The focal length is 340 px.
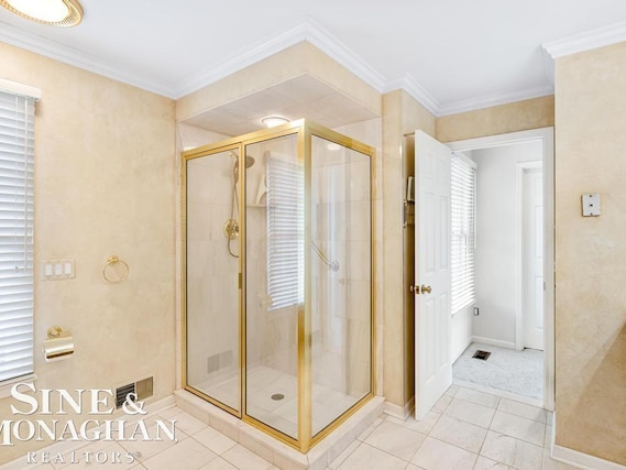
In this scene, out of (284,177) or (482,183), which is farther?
(482,183)

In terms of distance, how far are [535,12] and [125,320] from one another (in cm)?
308

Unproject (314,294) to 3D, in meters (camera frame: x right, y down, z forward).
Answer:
(0.01, 0.37, 2.12)

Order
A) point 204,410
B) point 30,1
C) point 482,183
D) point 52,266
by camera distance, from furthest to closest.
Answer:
point 482,183
point 204,410
point 52,266
point 30,1

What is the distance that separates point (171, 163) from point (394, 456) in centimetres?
257

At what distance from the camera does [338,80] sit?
2.10 m

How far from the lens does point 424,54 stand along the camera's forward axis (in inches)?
83.7

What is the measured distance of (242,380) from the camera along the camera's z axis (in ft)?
7.73

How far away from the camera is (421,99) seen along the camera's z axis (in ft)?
8.90

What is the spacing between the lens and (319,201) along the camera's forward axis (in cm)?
216

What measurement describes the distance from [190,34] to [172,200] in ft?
4.02

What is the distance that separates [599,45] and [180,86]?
267 cm

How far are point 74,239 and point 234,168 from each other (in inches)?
42.8

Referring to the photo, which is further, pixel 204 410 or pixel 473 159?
pixel 473 159

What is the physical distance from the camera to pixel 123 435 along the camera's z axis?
2.33 meters

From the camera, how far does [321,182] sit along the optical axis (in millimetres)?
2167

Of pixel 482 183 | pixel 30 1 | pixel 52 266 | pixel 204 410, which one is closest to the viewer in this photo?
pixel 30 1

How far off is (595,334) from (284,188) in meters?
1.98

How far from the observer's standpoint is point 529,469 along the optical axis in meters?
1.89

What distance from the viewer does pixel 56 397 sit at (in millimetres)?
2118

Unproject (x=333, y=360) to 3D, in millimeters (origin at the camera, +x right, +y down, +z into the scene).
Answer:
(144, 849, 2295)

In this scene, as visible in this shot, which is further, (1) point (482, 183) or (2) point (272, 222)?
(1) point (482, 183)

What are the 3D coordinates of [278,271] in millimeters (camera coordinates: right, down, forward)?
(-221, 239, 2245)
